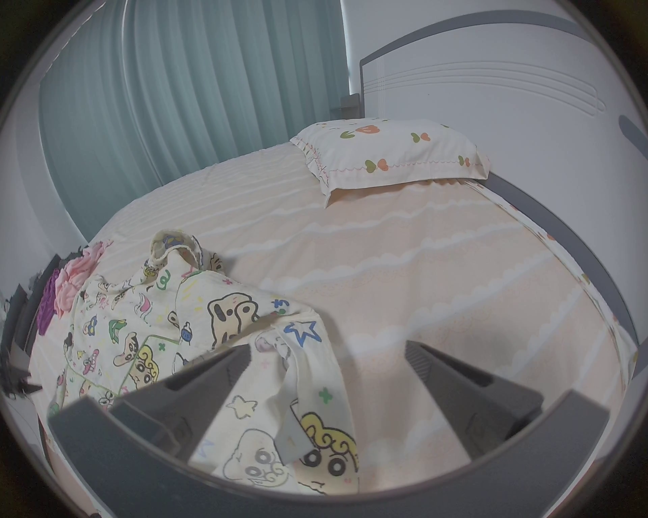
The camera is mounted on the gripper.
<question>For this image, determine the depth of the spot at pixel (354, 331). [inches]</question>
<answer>5.2 in</answer>
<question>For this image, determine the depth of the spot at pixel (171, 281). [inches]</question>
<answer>5.1 in</answer>
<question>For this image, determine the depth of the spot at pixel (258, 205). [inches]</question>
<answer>12.5 in</answer>
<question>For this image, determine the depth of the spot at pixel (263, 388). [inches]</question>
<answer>3.6 in</answer>
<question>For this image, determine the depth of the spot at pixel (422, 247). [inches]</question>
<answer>7.4 in</answer>
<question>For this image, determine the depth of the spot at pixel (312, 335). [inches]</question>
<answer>4.0 in</answer>
